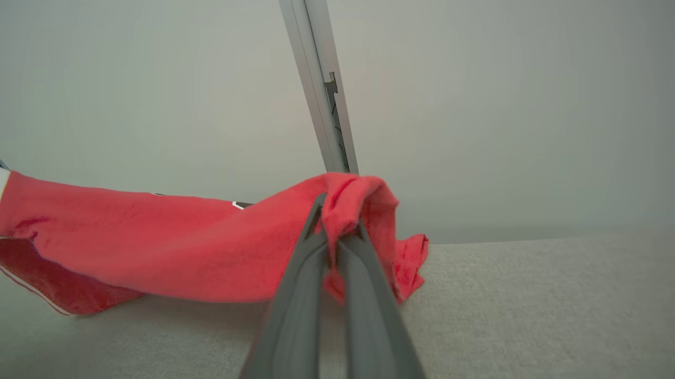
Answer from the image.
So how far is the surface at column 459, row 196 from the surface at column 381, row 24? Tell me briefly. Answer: roughly 0.337 metres
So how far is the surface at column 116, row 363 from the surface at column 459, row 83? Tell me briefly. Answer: roughly 0.538 metres
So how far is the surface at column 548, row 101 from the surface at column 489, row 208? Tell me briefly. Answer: roughly 0.215 metres
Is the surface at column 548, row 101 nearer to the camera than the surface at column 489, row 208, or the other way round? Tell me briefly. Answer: It's the surface at column 548, row 101.
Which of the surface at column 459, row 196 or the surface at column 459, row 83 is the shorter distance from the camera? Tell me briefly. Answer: The surface at column 459, row 83 is closer to the camera.
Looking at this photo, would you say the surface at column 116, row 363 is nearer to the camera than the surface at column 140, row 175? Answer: yes
